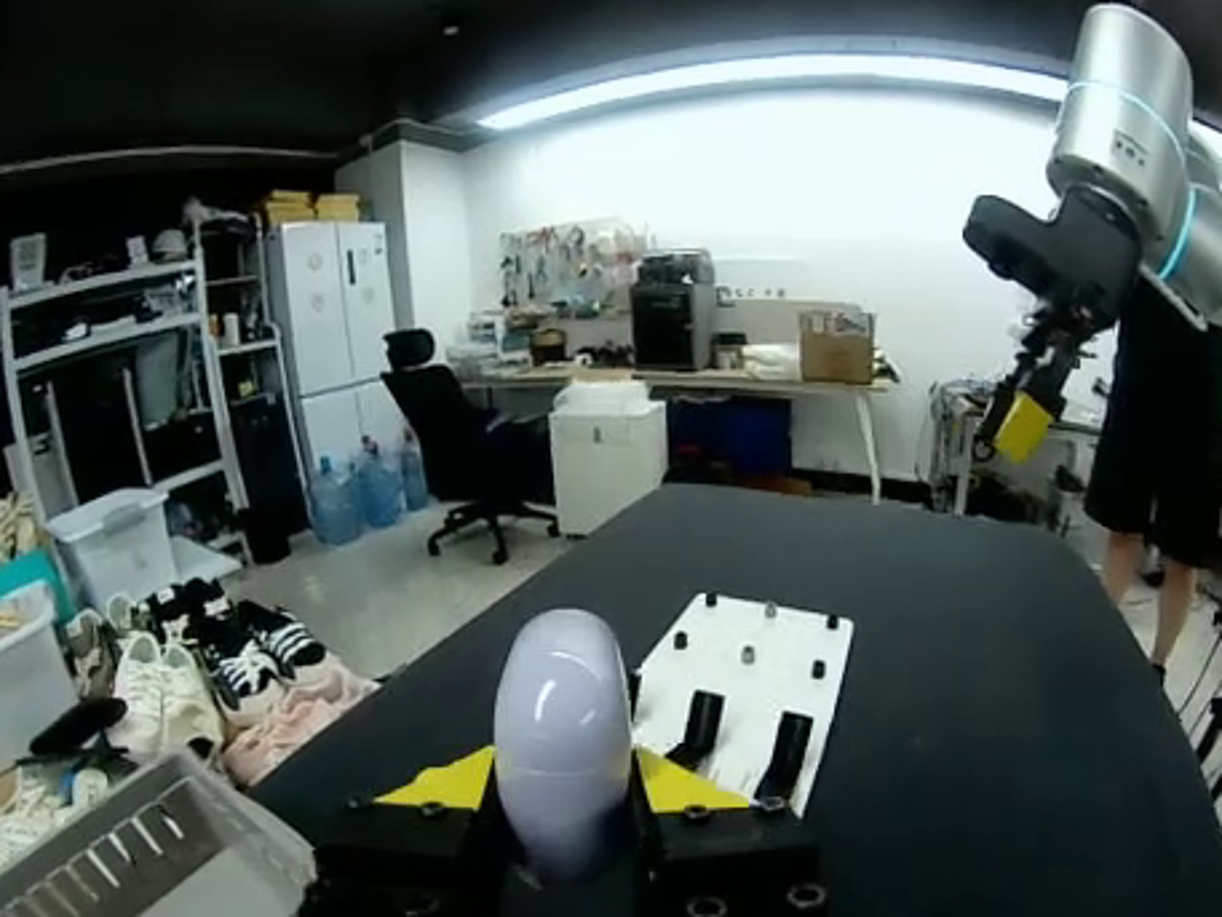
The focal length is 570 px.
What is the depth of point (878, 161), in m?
2.22
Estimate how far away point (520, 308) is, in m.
3.69
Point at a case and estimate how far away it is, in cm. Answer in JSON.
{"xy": [562, 709], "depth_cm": 9.5}
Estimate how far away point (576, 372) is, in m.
3.04
